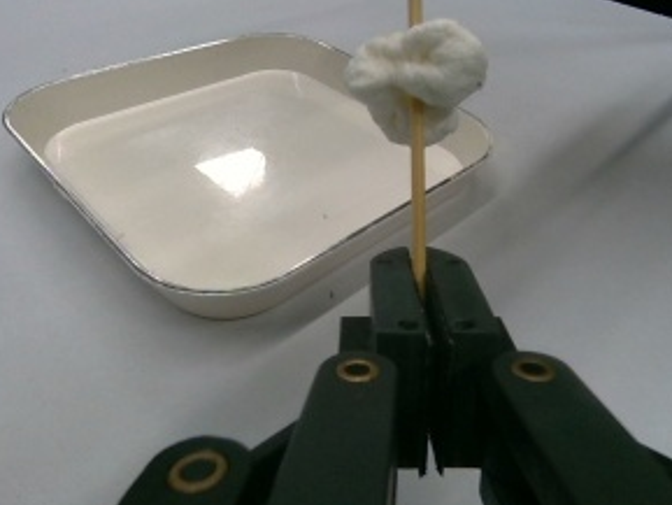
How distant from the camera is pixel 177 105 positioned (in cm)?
24.0

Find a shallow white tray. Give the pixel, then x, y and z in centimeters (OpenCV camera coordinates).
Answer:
(217, 180), at (-4.6, -2.8, 19.8)

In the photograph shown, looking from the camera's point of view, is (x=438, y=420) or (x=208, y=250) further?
(x=208, y=250)

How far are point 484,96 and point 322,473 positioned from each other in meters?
0.26

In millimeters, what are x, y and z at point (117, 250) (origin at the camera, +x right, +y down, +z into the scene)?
(-61, -1, 144)

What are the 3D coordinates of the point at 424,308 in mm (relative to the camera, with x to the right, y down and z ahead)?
(16, 10, 88)

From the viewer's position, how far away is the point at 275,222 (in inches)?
7.14

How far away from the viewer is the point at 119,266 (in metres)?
0.17

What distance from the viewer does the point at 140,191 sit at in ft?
0.63

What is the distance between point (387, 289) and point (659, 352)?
112mm

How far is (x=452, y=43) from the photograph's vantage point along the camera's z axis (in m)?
0.08

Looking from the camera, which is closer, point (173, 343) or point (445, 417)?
point (445, 417)

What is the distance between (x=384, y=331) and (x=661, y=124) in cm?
26.3

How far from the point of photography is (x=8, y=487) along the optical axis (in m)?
0.11

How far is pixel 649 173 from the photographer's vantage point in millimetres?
224

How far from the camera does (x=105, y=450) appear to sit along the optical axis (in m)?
0.12

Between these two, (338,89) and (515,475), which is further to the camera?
(338,89)

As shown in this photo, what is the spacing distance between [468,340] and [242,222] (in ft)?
0.40

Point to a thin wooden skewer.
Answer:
(417, 203)
